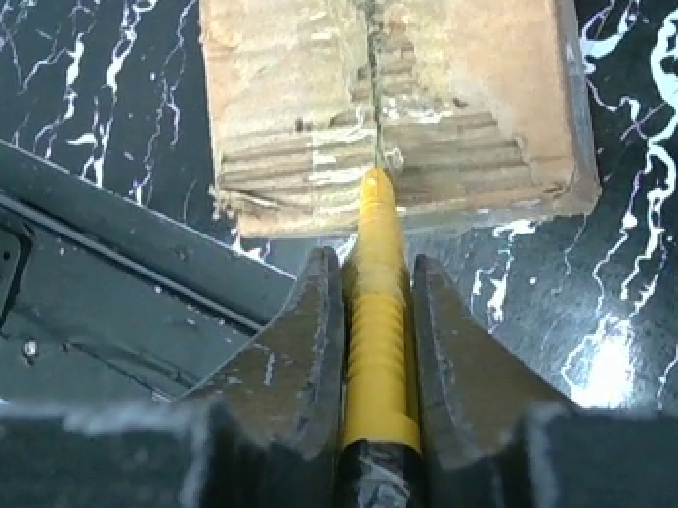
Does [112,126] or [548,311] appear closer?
[548,311]

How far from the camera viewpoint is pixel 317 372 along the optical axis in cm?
9.3

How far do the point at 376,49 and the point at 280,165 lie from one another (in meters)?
0.043

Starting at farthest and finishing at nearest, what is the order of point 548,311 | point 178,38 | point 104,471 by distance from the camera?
point 178,38, point 548,311, point 104,471

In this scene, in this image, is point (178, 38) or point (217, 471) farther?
point (178, 38)

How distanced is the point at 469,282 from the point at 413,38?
0.770 feet

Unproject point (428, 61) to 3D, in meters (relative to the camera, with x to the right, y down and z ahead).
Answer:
(0.025, -0.053, 0.205)

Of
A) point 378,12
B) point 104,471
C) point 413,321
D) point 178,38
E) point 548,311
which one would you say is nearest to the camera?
point 104,471

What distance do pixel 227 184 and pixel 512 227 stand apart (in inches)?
8.86

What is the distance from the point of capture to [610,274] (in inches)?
15.48

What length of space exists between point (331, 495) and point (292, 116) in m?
0.150

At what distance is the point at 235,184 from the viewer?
224mm

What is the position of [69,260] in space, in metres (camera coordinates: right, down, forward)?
(-0.179, 0.004, 0.526)

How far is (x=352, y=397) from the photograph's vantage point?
10.0cm

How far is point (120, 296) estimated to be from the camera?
512 mm

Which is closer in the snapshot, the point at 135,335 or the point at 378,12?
the point at 378,12

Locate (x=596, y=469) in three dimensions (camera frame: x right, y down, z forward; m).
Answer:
(0.011, 0.009, 0.033)

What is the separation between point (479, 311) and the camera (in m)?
0.422

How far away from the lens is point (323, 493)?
0.075m

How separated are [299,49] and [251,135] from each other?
0.029 metres

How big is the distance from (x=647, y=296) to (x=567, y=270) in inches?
1.67

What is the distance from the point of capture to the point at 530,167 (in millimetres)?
195

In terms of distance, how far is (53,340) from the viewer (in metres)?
0.530
